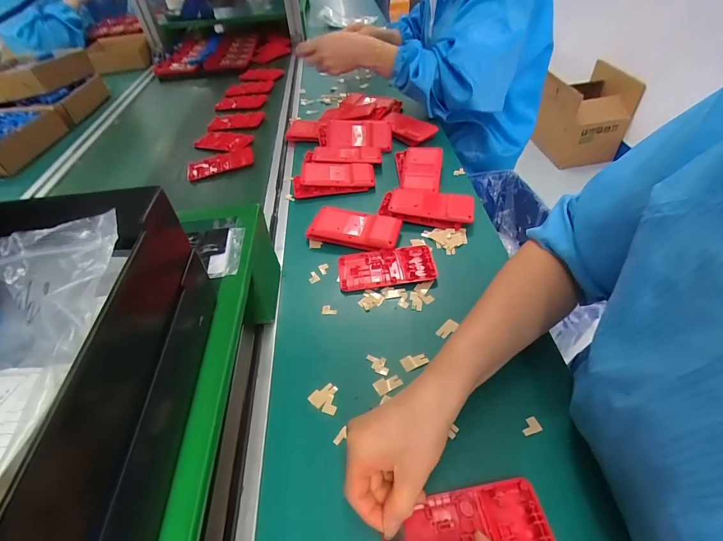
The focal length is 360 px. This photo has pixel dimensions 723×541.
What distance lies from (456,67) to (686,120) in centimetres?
49.2

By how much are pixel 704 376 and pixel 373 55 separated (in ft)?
2.366

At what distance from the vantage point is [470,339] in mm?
298

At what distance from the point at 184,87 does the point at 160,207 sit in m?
1.051

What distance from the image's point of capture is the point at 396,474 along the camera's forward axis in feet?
0.845

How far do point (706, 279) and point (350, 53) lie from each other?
71.4 cm

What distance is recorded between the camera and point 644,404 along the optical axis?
0.716 feet

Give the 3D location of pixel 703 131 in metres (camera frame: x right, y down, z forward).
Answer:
(0.207, -0.084, 0.217)

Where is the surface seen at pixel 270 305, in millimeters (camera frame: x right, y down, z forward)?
(-103, 39, 405)

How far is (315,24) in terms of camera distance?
130.4 centimetres

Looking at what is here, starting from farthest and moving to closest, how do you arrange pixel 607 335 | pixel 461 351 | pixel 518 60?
pixel 518 60 → pixel 461 351 → pixel 607 335

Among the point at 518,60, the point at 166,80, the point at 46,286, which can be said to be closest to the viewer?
the point at 46,286

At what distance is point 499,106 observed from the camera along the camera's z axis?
2.603 feet

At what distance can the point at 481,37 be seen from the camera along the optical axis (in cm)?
67.4

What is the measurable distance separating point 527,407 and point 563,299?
0.108 meters

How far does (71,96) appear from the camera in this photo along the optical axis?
0.829 metres

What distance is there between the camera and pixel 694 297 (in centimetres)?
20.6

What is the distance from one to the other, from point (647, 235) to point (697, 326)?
0.187ft

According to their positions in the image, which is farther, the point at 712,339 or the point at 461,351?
the point at 461,351

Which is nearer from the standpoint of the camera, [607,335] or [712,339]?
[712,339]

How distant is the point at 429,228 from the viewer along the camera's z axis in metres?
0.516

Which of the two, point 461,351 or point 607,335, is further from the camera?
point 461,351

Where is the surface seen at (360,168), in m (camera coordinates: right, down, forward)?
(-0.002, -0.173, 0.606)
